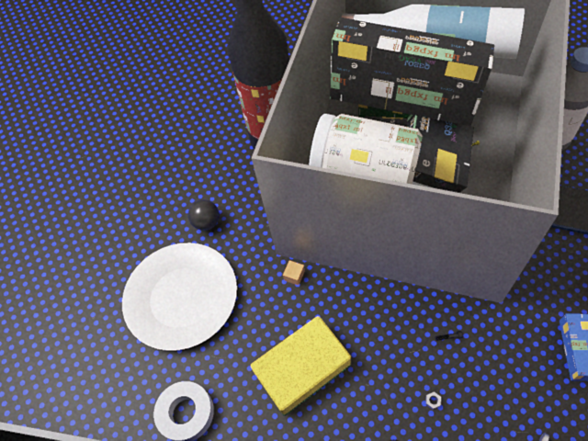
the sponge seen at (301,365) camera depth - 63.9 cm
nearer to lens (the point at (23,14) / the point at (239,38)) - the point at (239,38)
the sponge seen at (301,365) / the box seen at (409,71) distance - 35.8 cm
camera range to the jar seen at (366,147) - 57.4 cm
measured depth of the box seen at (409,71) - 61.6 cm
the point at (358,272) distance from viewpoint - 72.8 cm
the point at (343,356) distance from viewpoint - 64.0 cm
